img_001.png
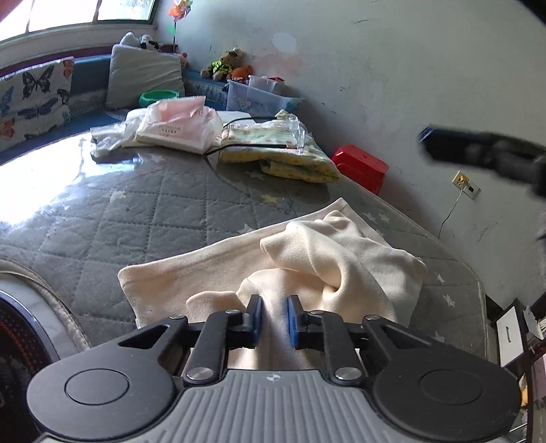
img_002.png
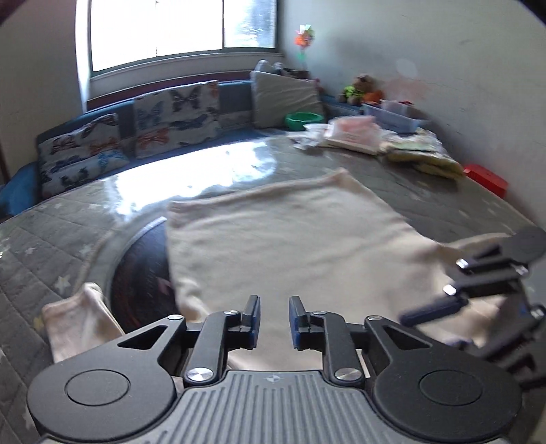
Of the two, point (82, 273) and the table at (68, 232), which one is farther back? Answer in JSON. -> {"answer": "table at (68, 232)"}
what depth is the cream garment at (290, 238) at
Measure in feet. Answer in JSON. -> {"answer_ft": 0.9}
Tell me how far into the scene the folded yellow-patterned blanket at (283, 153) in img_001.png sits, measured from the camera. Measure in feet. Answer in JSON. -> {"answer_ft": 1.2}
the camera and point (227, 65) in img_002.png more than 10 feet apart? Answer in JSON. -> {"answer": false}
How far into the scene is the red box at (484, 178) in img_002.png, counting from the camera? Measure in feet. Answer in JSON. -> {"answer_ft": 3.2}
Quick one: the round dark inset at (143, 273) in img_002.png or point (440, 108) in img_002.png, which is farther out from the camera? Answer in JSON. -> {"answer": "point (440, 108) in img_002.png"}
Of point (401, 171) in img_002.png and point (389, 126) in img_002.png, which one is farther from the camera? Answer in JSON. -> {"answer": "point (389, 126) in img_002.png"}
